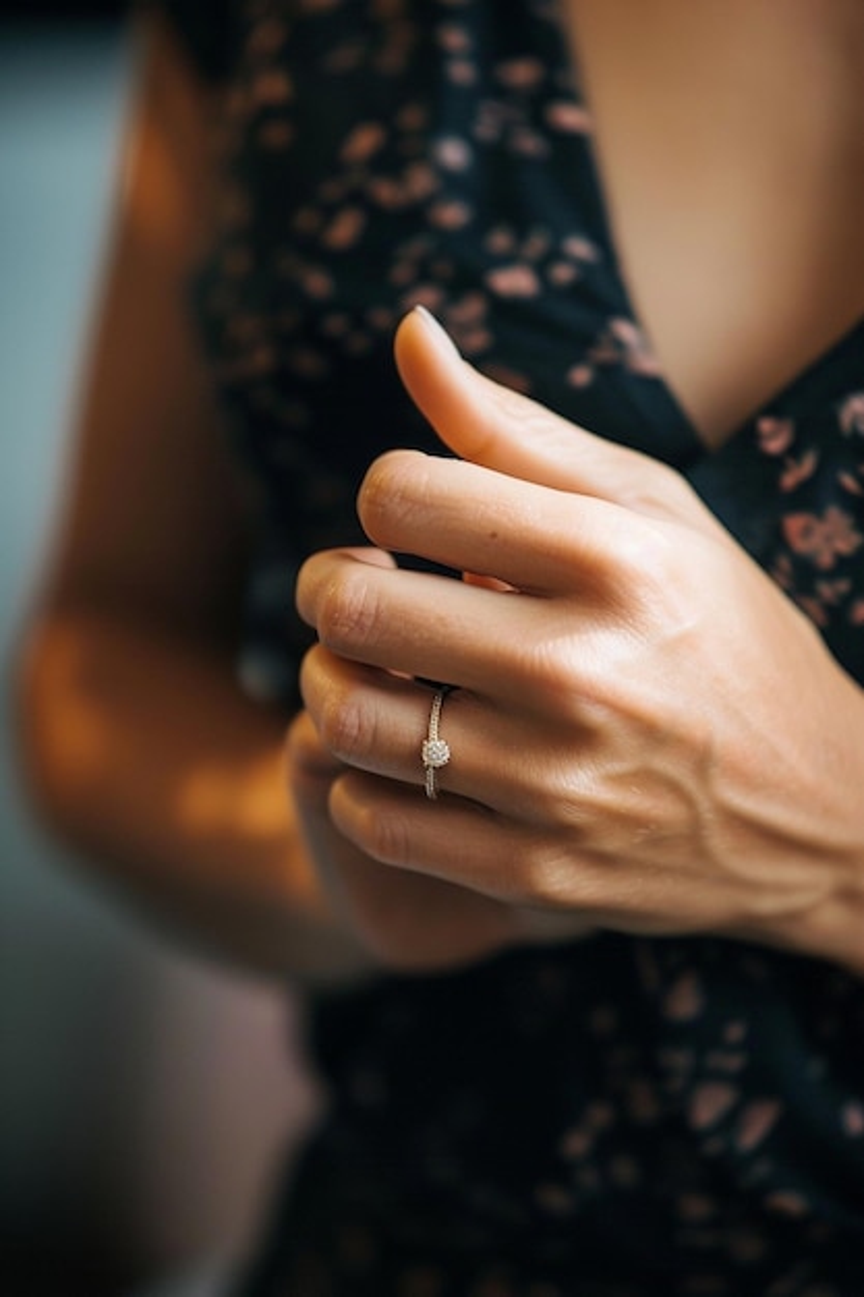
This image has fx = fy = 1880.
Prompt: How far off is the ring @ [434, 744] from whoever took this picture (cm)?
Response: 31.8

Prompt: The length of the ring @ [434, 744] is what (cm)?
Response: 1.9

